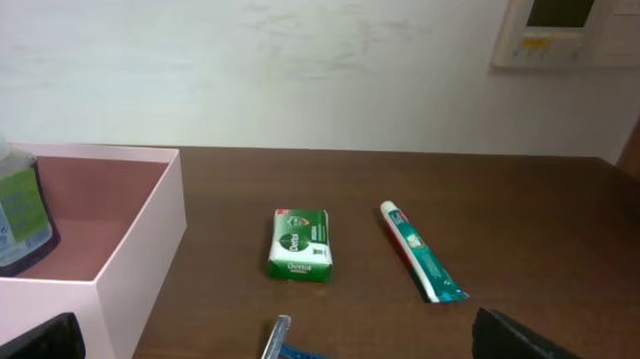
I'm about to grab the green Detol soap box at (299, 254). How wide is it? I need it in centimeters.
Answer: Just about 5.3 cm.
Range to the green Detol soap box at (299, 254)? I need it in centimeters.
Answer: 34.6 cm.
